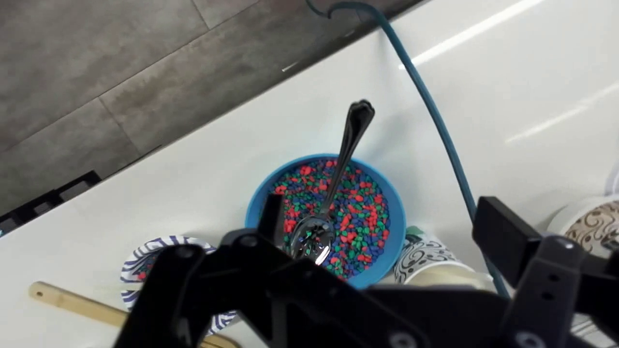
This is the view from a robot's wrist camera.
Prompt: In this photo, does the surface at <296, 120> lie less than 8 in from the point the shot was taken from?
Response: No.

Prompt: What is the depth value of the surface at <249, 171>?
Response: 430 mm.

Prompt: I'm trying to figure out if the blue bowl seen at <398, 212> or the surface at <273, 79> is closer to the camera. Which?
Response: The blue bowl seen at <398, 212>.

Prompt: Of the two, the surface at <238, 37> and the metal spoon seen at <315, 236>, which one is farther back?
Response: The surface at <238, 37>.

